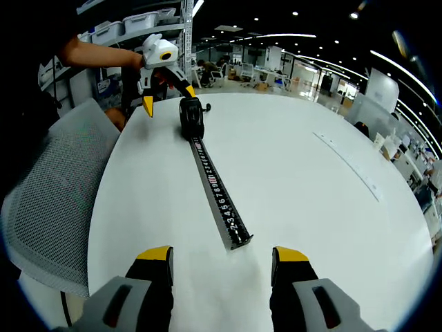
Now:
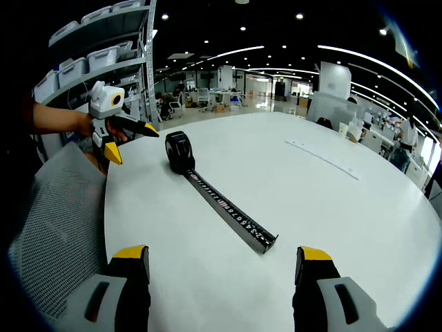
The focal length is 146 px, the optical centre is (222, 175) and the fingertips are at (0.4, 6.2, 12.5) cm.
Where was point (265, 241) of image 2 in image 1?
[238, 236]
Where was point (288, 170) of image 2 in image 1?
[304, 164]
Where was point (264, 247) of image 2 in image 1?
[232, 244]
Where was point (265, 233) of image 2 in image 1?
[241, 227]
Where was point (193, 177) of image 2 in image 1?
[196, 145]
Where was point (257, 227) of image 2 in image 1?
[237, 217]
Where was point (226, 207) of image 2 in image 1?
[213, 185]
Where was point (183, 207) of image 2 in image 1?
[174, 174]
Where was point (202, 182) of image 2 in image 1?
[202, 153]
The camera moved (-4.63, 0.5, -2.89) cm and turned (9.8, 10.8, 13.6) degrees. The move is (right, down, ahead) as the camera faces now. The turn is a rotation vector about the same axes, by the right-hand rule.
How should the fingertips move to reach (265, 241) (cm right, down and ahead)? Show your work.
In image 1: (238, 236)
Lens distortion: too large to triangulate
Estimated depth ≈ 16.7 cm
Right of the camera ≈ 5.4 cm
Down from the camera ≈ 8.2 cm
From the fingertips = (right, down, depth) - fingertips = (5.4, 8.2, 16.7) - (0.4, 6.2, 12.5) = (5.0, 2.0, 4.2) cm
Between the fingers? no
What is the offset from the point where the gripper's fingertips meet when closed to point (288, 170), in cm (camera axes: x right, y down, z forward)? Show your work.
In image 1: (304, 164)
Lens distortion: too large to triangulate
Estimated depth ≈ 32.5 cm
Right of the camera ≈ 15.6 cm
Down from the camera ≈ -1.3 cm
From the fingertips = (right, down, depth) - fingertips = (15.6, -1.3, 32.5) - (0.4, 6.2, 12.5) = (15.2, -7.5, 20.0) cm
Between the fingers? no
